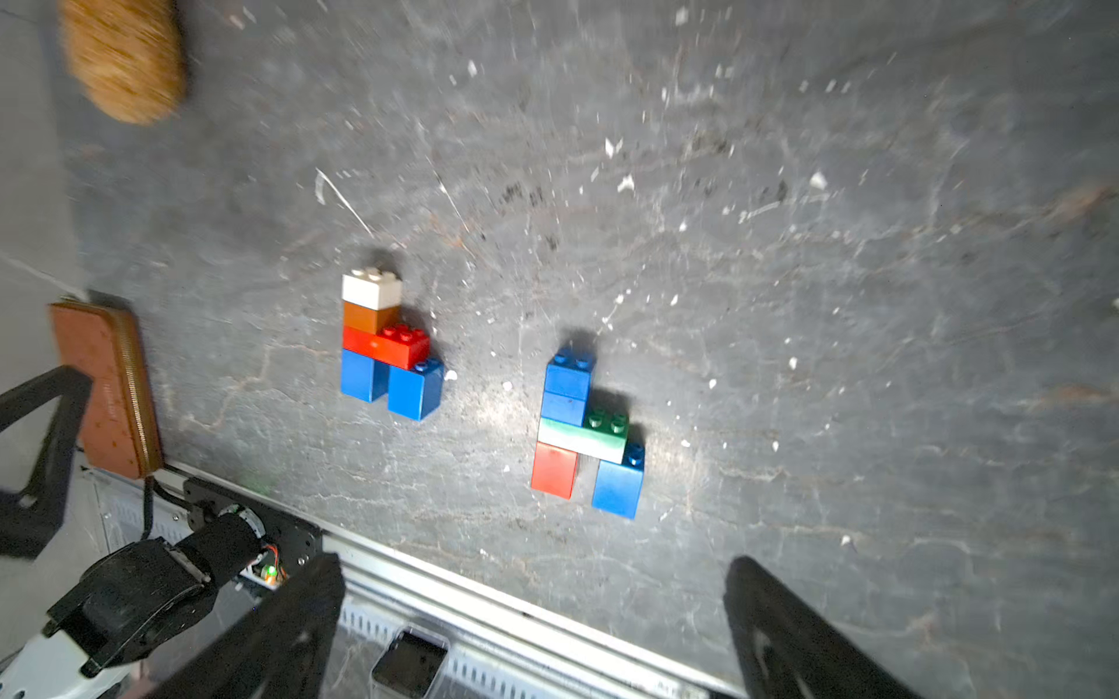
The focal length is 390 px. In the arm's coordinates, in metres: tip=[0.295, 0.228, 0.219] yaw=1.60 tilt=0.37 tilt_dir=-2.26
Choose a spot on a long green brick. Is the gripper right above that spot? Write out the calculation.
Long green brick: at (596, 440)
Spot straight below the gripper: (622, 359)
Gap right in the image: about -0.013 m
Gap up in the image: about -0.050 m
Image right, in the arm's axes = (cos(yaw), sin(yaw)) = (cos(1.60), sin(1.60)) = (-0.029, 1.000)
Image up, in the arm's axes = (-sin(yaw), cos(yaw)) = (-1.000, -0.029)
Move = gap right * image right + gap up * image up = -0.013 * (-0.029, 1.000) + (-0.050) * (-1.000, -0.029) = (0.050, -0.012) m
Goal = tip + move = (0.295, 0.228) + (0.050, -0.012) = (0.345, 0.216) m
Distance to move = sqrt(0.050^2 + (-0.012)^2) = 0.051 m
Lined up (within 0.02 m)? 0.051 >= 0.02, so no
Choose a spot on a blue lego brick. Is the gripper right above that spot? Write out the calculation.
Blue lego brick: at (414, 384)
Spot straight below the gripper: (622, 359)
Gap right in the image: about -0.160 m
Gap up in the image: about -0.024 m
Image right, in the arm's axes = (cos(yaw), sin(yaw)) = (cos(1.60), sin(1.60)) = (-0.029, 1.000)
Image up, in the arm's axes = (-sin(yaw), cos(yaw)) = (-1.000, -0.029)
Move = gap right * image right + gap up * image up = -0.160 * (-0.029, 1.000) + (-0.024) * (-1.000, -0.029) = (0.029, -0.159) m
Goal = tip + move = (0.295, 0.228) + (0.029, -0.159) = (0.324, 0.069) m
Distance to move = sqrt(0.029^2 + (-0.159)^2) = 0.162 m
Lined up (within 0.02 m)? 0.162 >= 0.02, so no
